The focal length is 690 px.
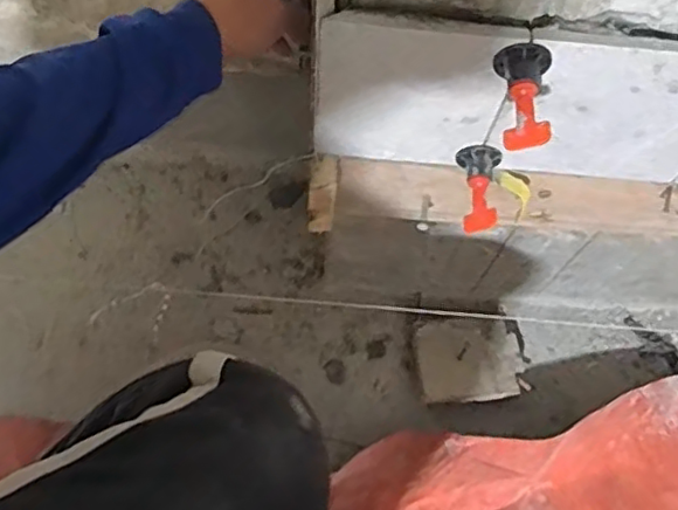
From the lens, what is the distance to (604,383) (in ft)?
2.772

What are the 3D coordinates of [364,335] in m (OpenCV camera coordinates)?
(0.031, 0.096, 0.869)

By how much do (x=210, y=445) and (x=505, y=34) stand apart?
0.913 feet

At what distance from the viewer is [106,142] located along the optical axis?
1.436 ft

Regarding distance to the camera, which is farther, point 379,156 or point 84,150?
point 379,156

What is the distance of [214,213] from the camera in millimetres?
925

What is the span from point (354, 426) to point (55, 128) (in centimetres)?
53.8

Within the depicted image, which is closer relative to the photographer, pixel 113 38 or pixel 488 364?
pixel 113 38

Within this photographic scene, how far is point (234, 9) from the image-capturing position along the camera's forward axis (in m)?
0.449

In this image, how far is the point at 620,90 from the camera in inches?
16.34

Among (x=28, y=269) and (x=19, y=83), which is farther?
(x=28, y=269)

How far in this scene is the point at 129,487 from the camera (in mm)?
382

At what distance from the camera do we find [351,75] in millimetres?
419

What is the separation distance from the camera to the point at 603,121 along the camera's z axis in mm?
447

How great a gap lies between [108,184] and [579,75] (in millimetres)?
684

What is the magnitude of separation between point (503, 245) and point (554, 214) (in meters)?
0.125

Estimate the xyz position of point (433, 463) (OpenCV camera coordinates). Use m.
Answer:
(0.105, 0.228, 0.792)

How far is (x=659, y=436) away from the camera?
0.811 meters

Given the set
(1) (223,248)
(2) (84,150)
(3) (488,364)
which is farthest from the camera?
(1) (223,248)

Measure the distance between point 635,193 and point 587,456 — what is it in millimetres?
382

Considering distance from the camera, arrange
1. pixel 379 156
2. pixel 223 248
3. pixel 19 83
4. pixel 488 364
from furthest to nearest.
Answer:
1. pixel 223 248
2. pixel 488 364
3. pixel 379 156
4. pixel 19 83

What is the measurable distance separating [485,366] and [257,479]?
479 millimetres

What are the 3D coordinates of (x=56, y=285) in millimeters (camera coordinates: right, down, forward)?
(-353, 35, 873)
